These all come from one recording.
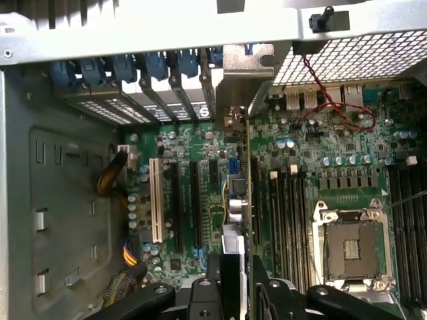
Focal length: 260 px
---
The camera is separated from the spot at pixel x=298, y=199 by 271 mm.
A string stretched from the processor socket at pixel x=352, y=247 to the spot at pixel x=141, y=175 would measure 232 mm.
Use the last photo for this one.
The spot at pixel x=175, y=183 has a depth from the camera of 279 mm.
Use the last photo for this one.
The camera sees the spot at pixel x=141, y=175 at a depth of 280 mm.
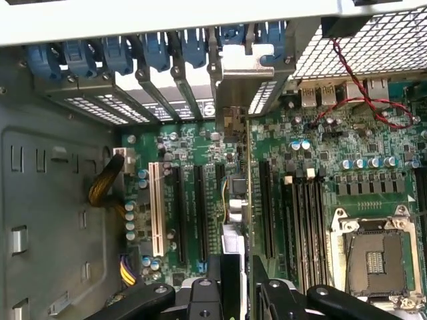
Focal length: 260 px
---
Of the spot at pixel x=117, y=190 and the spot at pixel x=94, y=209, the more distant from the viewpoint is the spot at pixel x=117, y=190.
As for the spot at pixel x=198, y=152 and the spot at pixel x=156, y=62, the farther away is the spot at pixel x=198, y=152.
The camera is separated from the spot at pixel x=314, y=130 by 250 mm.
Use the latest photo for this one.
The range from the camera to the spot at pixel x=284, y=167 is 250 mm.
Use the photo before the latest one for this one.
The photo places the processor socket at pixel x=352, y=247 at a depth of 268 mm.
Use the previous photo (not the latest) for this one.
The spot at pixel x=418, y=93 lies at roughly 251 mm from the camera.
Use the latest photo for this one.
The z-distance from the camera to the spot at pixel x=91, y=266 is 202 mm.
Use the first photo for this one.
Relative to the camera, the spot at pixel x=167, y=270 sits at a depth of 277 mm.
